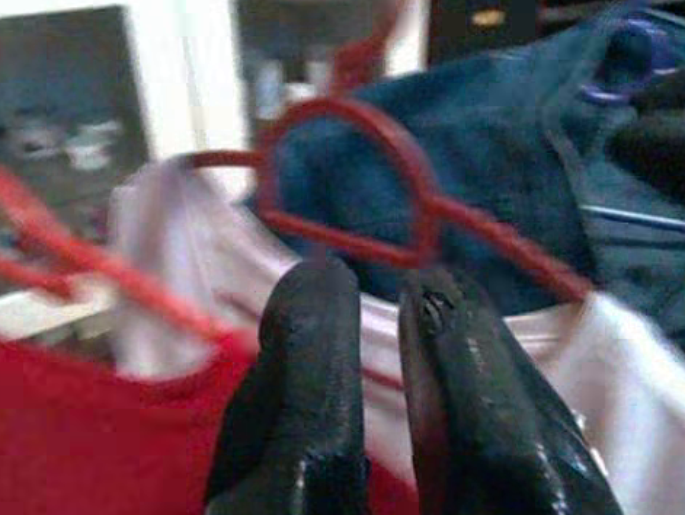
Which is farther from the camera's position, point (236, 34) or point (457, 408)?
point (236, 34)

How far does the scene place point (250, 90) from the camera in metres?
0.791

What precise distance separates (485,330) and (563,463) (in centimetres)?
1.7

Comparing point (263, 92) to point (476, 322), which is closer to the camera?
point (476, 322)

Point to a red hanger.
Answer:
(348,131)

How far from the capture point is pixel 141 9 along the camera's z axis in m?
0.660

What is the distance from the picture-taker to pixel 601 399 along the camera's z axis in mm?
230

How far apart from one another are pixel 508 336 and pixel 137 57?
0.733 m

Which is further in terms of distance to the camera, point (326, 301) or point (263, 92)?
point (263, 92)

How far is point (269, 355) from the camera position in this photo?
0.233 feet

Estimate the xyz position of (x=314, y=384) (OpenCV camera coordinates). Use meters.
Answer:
(-0.003, 0.014, 0.066)

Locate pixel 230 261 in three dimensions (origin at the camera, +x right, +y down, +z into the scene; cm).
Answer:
(-5.6, 0.2, 29.4)

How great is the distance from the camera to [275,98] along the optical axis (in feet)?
2.679

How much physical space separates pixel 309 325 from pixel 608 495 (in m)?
0.038

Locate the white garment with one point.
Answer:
(646, 406)

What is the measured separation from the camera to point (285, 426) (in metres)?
0.062

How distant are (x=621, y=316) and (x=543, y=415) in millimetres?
187

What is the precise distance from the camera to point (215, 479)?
63mm

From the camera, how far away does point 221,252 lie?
0.296 meters
